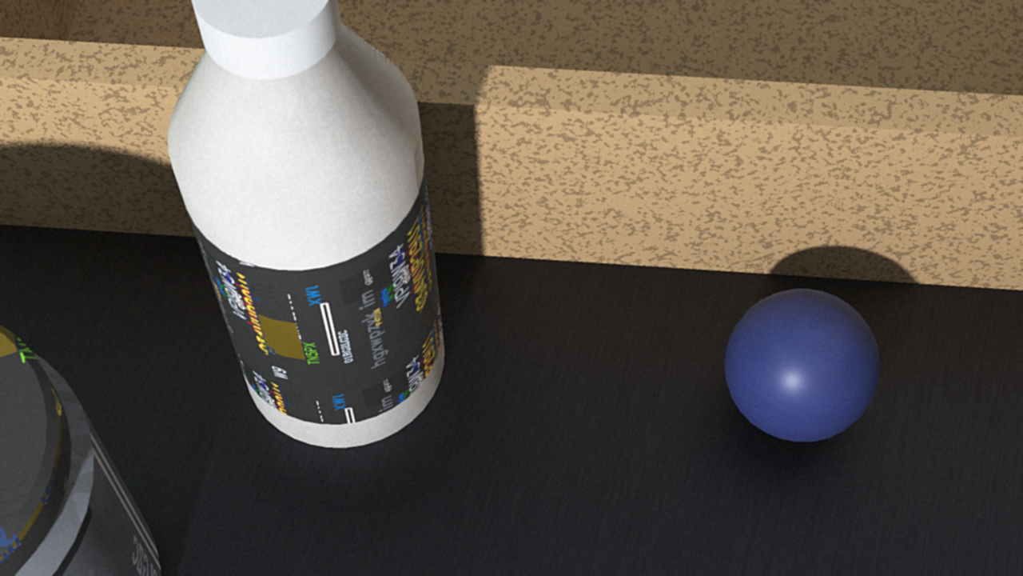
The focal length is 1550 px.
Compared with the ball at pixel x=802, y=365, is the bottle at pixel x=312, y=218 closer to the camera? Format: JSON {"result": true}
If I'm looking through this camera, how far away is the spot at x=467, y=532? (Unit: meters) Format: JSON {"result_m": 0.432}
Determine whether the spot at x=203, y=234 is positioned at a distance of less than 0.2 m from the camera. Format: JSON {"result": false}
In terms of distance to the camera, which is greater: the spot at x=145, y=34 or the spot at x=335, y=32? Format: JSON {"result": "spot at x=145, y=34"}
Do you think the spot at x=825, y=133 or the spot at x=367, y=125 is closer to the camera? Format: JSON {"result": "spot at x=367, y=125"}
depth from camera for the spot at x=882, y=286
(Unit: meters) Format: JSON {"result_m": 0.472}
